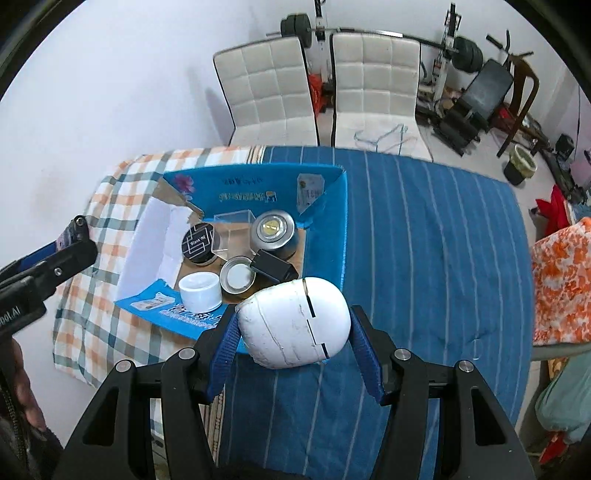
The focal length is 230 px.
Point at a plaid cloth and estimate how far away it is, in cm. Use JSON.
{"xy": [100, 229], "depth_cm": 47.7}
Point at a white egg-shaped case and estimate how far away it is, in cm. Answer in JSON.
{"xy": [292, 321], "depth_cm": 10.5}
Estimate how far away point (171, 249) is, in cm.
39.3
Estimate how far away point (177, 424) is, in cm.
4.3
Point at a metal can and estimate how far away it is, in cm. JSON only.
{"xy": [273, 231], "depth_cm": 33.2}
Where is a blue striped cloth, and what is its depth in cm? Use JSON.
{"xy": [425, 240], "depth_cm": 35.0}
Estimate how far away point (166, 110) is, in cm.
70.2
